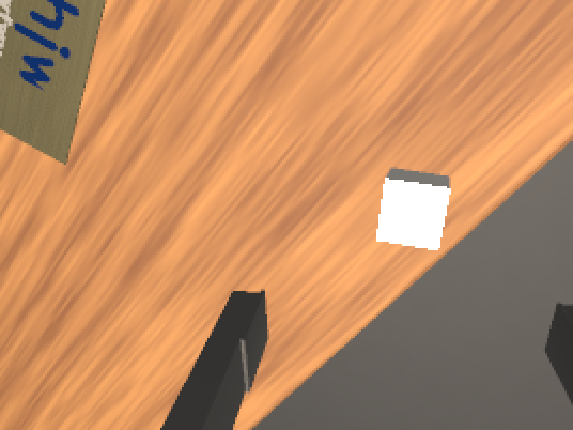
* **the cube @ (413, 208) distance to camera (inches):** 7.0
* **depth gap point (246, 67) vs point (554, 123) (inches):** 1.3
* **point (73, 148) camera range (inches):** 9.6
